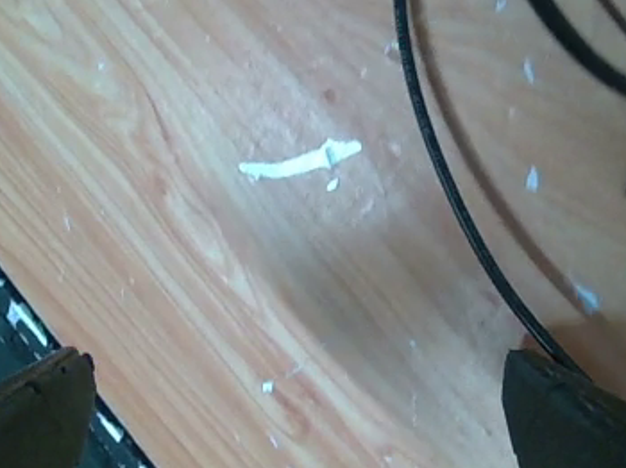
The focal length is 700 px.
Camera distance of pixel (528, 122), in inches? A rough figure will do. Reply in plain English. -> Pixel (528, 122) has a depth from the camera of 6 in.
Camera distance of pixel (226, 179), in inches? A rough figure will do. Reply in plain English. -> Pixel (226, 179) has a depth from the camera of 7 in.
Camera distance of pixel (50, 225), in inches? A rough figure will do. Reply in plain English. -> Pixel (50, 225) has a depth from the camera of 9 in.
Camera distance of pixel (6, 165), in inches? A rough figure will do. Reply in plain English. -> Pixel (6, 165) has a depth from the camera of 9 in.
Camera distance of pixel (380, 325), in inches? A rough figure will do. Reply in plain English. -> Pixel (380, 325) has a depth from the camera of 7 in.
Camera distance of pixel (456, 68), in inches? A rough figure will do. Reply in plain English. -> Pixel (456, 68) has a depth from the camera of 6 in.
